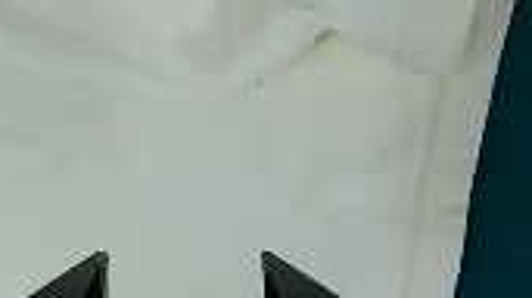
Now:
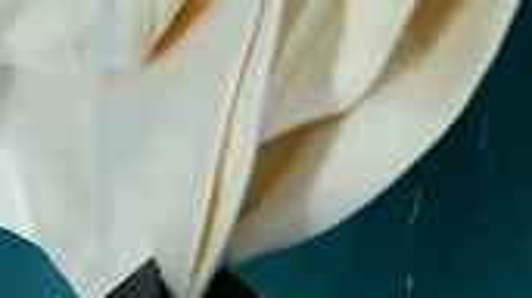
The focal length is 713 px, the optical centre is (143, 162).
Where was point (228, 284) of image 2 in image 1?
on the gripper
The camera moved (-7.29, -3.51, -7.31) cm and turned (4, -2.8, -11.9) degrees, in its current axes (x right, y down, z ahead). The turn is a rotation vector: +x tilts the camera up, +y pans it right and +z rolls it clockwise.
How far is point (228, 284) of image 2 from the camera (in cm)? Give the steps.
Same point in image 1: it moves with the camera, so can't triangulate
Depth ≈ 14.4 cm
